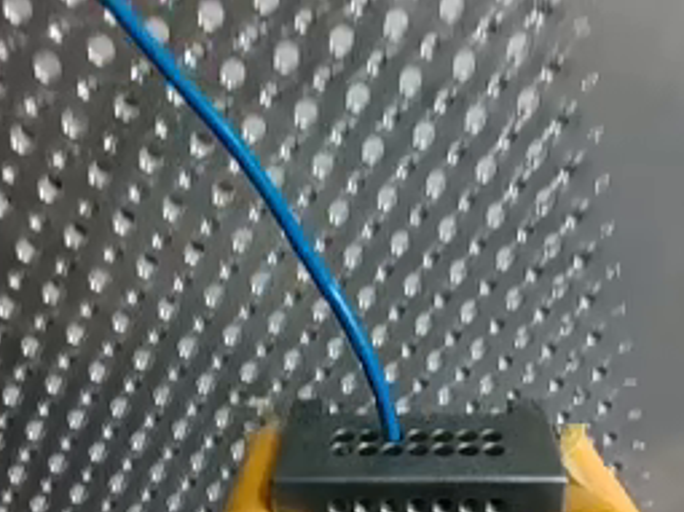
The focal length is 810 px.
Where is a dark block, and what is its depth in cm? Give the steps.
Location: (422, 457)
Edge pixels: (272, 467), (561, 467)
Span in the image = 561 − 272 = 289 px
Real span ≈ 4.1 cm
Depth = focal length × real span / span in the image = 810 × 4.1 / 289 = 11.5 cm
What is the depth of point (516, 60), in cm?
29.1
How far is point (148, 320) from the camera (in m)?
0.337
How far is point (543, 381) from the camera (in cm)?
36.9
